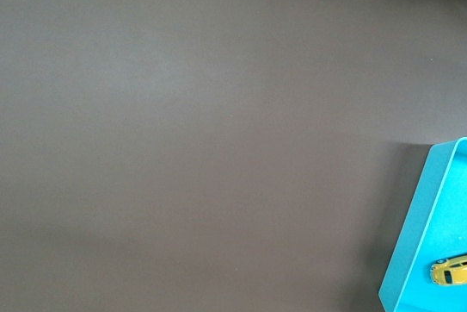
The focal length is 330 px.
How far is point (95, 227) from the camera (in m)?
0.612
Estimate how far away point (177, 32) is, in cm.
55.5
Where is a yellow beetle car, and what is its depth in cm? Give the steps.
Position in the image: (463, 269)
Opposite edges: (456, 256), (464, 284)
Size in pixels = sqrt((464 - 456)^2 + (284 - 256)^2) = 29 px
Actual size ≈ 4.9 cm
Distance from the camera = focal length * actual size / size in pixels = 330 * 4.9 / 29 = 55.8 cm
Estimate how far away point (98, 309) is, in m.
0.640
